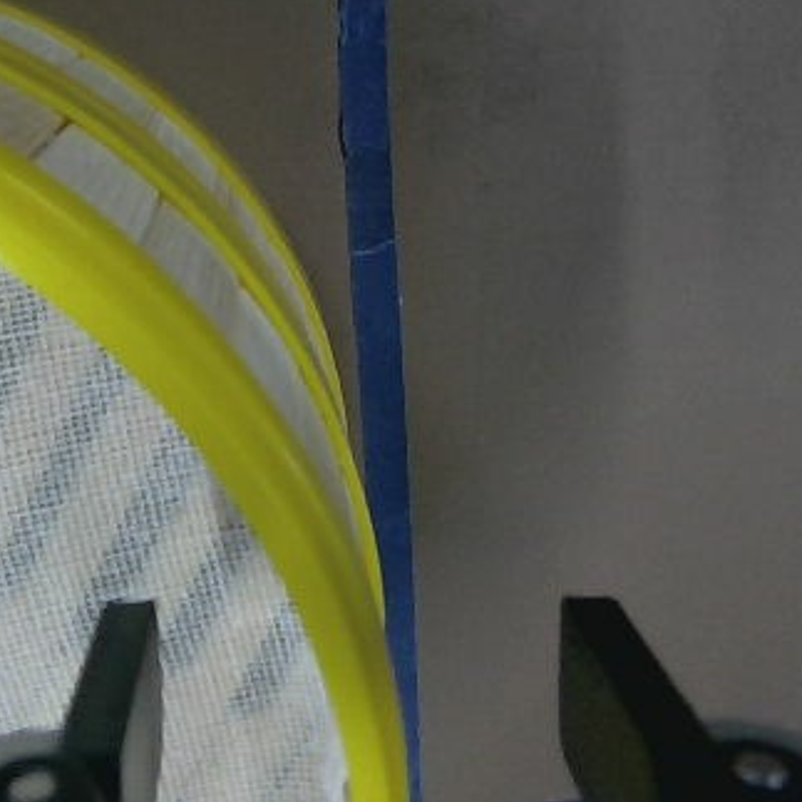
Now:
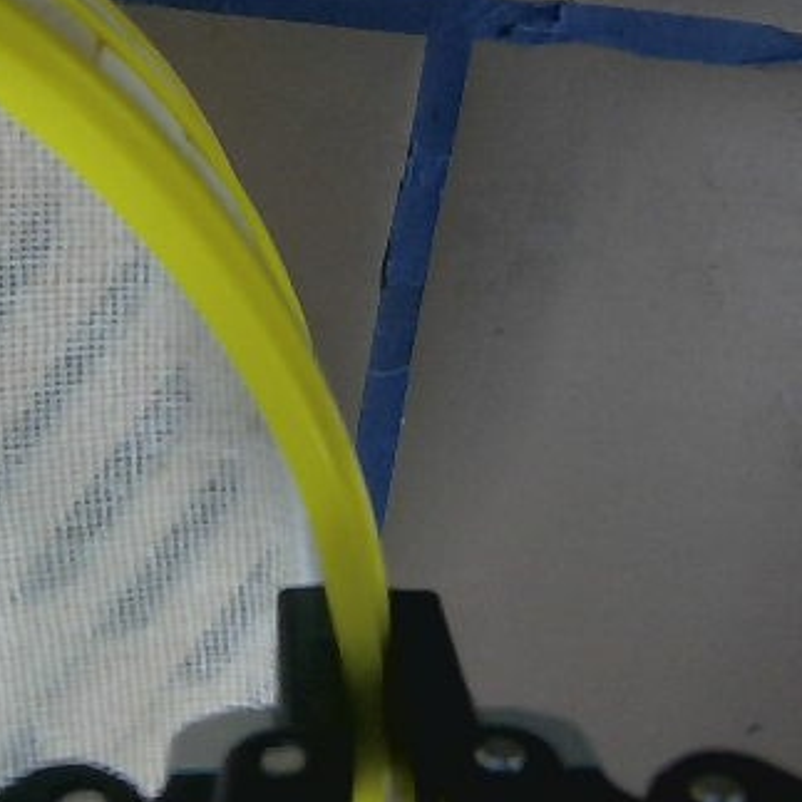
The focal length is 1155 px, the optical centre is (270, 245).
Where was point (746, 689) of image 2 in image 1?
out of view
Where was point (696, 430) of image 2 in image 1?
[744, 267]
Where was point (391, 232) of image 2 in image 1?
[340, 95]
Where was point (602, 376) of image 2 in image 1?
[616, 219]
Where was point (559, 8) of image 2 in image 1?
out of view
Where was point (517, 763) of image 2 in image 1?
on the gripper
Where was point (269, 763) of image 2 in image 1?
on the gripper
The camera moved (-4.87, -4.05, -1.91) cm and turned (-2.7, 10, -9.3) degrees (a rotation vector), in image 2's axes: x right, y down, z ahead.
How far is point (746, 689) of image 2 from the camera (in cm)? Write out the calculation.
In image 1: out of view, so can't triangulate
Estimated depth ≈ 31.8 cm
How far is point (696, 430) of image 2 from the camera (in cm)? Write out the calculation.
In image 1: (744, 267)
Lens distortion: small
Corrected for the turn = (744, 267) rotated by (2.7, -10, 9.3) degrees = (518, 269)
Disparity in x = 518 - 696 = -178 px
Pixels from centre = 518 - 270 = 248 px
Depth = (focal length × move right - pixels from centre × move ahead) / disparity = (1155 × (-4.87) - 248 × (-1.91)) / (-178) = (-5624.85 - (-473.68)) / (-178) = -5151.17 / (-178) = 28.9 cm
